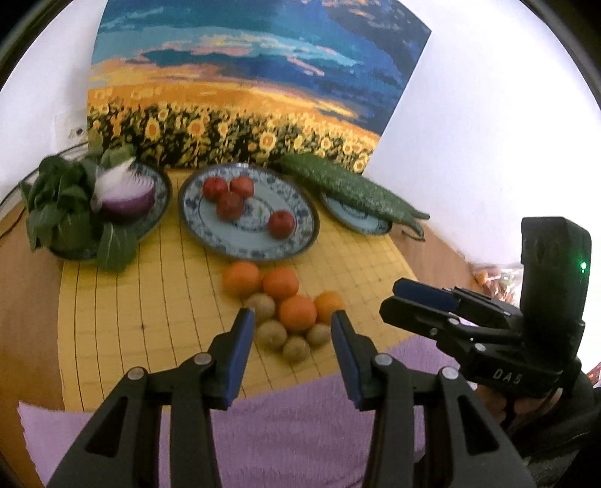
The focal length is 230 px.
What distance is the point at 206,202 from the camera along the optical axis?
262 millimetres

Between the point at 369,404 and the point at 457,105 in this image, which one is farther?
the point at 457,105

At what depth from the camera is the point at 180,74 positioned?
19.5 centimetres

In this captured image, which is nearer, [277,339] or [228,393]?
[228,393]

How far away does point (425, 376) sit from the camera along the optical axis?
2.66 inches

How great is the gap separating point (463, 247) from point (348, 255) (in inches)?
15.97

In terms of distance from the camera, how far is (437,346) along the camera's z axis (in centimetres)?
11.0

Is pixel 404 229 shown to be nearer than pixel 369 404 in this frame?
No

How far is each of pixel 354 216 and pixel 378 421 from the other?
34.1 centimetres

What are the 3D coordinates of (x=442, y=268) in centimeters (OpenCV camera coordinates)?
(31.5, 2.8, 39.9)

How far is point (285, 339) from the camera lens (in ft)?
0.601

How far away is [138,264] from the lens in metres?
0.190

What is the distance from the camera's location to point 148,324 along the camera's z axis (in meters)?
0.163

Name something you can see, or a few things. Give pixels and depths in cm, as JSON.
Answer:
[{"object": "blue-patterned plate", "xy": [240, 240], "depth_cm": 24.7}, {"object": "purple onion", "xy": [127, 192], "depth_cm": 17.0}, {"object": "sunflower painting", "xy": [243, 94], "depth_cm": 25.1}, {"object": "yellow slatted mat", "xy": [150, 300], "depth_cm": 17.5}]

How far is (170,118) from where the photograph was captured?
23.6 centimetres

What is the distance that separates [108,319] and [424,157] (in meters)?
0.569

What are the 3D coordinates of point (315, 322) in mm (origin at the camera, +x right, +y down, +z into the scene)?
(23, 63, 209)

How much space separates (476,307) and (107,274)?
332 mm
